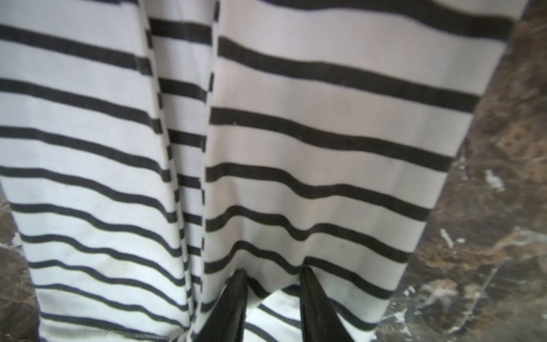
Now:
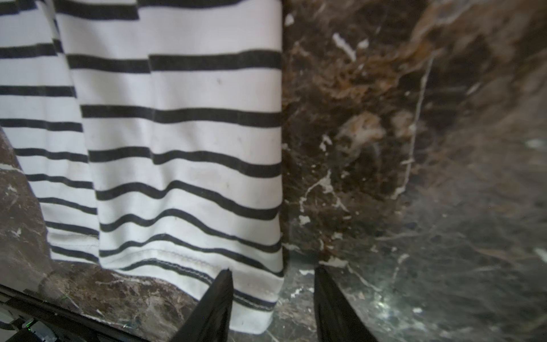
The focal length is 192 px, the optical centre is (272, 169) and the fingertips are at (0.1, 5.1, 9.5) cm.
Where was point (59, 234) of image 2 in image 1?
[63, 328]
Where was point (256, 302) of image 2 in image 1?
out of view
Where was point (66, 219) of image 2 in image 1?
[77, 311]
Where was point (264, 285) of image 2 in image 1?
out of view
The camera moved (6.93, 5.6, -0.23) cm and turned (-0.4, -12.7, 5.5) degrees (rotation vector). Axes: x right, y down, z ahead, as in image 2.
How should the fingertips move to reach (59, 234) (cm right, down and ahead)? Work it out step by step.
Match in image 1: (63, 328)
Lens distortion: small
With the camera's turn undone = (63, 328) rotated by (0.4, 12.7, -5.5) degrees = (152, 313)
Disparity in x = 152 - 59 = 93 px
Pixels from centre = 152 - 272 = -120 px
Depth = (focal length * move right - pixels from centre * move ahead) / disparity = (192 * 6.93 - (-120) * (-0.23)) / 93 = (1330.56 - 27.6) / 93 = 1302.96 / 93 = 14.0 cm
Right of the camera: about -15.6 cm
Down from the camera: about 4.4 cm
Offset = (right, down, depth) - fingertips = (-15.6, 4.4, 14.0) - (0.1, 5.1, 9.5) = (-15.7, -0.7, 4.5) cm
Is that point where the fingertips would close? no
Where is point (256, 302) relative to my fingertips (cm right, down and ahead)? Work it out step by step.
Match in image 1: out of view, so can't triangulate
Depth by eye: about 10.7 cm
Right of the camera: about -0.9 cm
Down from the camera: about 6.9 cm
Offset = (right, down, depth) - fingertips = (-0.9, 6.9, 10.7) - (0.1, 5.1, 9.5) = (-1.0, 1.8, 1.2) cm
Is that point where the fingertips would close? no
